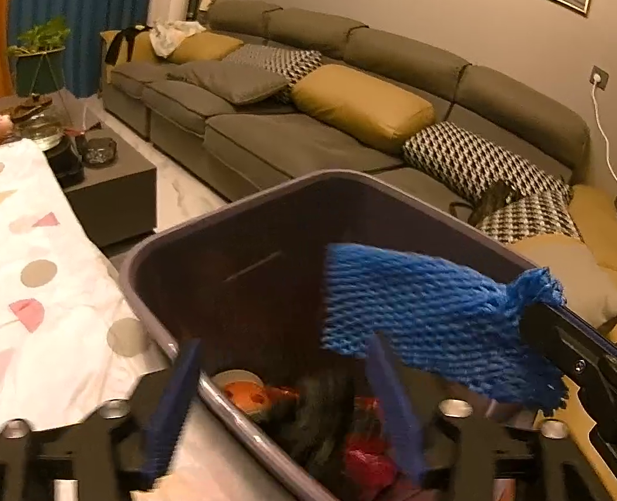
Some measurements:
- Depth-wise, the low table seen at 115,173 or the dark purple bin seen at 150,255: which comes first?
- the dark purple bin
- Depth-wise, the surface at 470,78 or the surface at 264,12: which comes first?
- the surface at 470,78
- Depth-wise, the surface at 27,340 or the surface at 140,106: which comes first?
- the surface at 27,340
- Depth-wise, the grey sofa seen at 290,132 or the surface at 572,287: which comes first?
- the surface at 572,287
